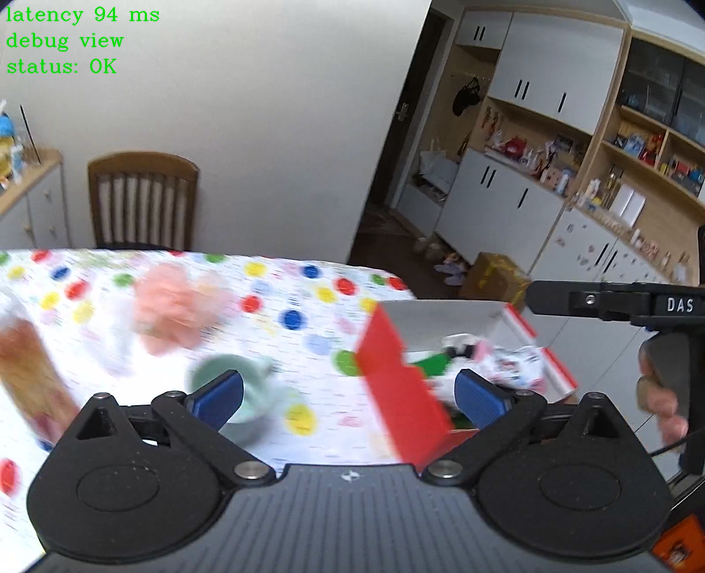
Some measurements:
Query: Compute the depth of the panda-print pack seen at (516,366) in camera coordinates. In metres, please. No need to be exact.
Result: Roughly 0.4 m
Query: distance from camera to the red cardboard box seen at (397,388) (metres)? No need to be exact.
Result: Roughly 0.4 m
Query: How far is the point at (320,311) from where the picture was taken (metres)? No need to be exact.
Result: Roughly 0.5 m
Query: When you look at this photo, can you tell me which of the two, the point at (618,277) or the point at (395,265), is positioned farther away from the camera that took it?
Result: The point at (395,265)
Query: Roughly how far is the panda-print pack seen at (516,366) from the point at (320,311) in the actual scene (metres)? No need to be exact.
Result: Roughly 0.3 m
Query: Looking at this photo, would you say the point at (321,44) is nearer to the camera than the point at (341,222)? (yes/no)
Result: Yes
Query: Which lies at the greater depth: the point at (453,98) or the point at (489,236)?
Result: The point at (453,98)
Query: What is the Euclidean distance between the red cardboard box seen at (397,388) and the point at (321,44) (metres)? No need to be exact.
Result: Roughly 1.1 m
